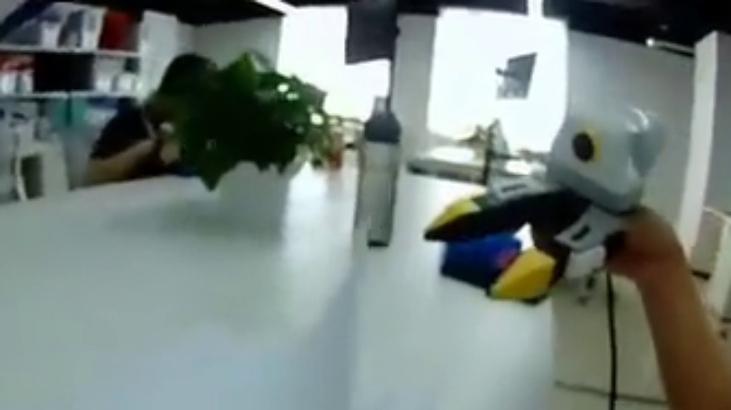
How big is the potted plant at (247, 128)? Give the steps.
True size ≈ 24.2 cm
Opposite edges: (204, 183), (289, 77)
Apparent size = sqrt((289 - 204)^2 + (183 - 77)^2) = 136 px
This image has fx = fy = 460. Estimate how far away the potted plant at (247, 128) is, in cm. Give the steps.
Distance = focal length * true size / apparent size = 460 * 24.2 / 136 = 81.9 cm
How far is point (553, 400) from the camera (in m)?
0.39
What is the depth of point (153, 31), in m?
5.62
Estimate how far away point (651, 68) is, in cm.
424.3
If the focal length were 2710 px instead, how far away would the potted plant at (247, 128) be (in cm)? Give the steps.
Distance = focal length * true size / apparent size = 2710 * 24.2 / 136 = 482.2 cm
